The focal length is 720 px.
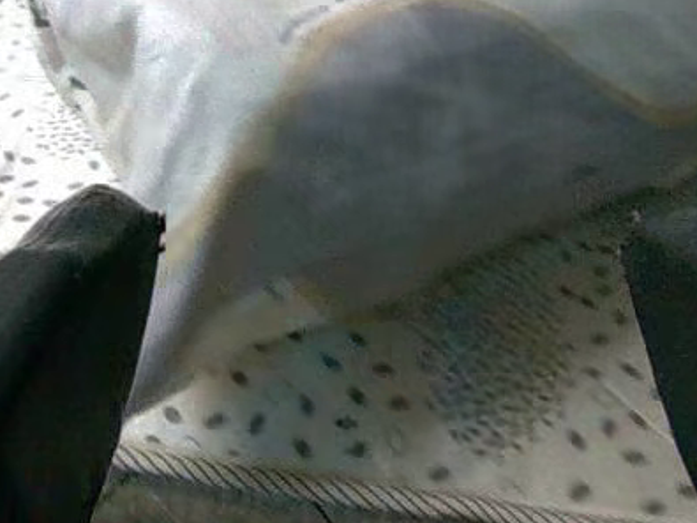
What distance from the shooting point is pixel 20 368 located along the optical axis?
6.4cm

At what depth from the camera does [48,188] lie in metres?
0.360

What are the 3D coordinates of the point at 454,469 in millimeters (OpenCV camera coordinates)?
(41, 78, 286)

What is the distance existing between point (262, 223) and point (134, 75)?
7.0 cm

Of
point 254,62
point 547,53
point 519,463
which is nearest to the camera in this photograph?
point 254,62

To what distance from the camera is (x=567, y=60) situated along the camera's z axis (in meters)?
0.253

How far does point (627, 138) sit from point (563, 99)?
0.040 m

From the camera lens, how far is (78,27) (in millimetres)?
279

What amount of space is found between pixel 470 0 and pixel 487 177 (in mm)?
60

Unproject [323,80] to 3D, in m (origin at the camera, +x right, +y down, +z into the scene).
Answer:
(-0.007, -0.054, 0.211)

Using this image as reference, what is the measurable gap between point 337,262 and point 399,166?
0.038 meters

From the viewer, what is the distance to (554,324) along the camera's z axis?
33.3 cm

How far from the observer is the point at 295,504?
279 mm

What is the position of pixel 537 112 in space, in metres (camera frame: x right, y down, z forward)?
(0.066, -0.053, 0.251)

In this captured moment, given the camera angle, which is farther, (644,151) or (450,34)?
(644,151)

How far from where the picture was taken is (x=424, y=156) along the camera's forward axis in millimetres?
231

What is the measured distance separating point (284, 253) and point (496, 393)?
0.131 meters

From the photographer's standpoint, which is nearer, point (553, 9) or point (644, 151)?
point (553, 9)

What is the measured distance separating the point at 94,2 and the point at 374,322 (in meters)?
0.177

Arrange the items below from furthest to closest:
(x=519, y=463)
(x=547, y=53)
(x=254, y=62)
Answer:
(x=519, y=463) → (x=547, y=53) → (x=254, y=62)

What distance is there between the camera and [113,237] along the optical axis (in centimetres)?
8.2

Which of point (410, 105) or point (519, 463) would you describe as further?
point (519, 463)

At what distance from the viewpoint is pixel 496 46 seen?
238 mm
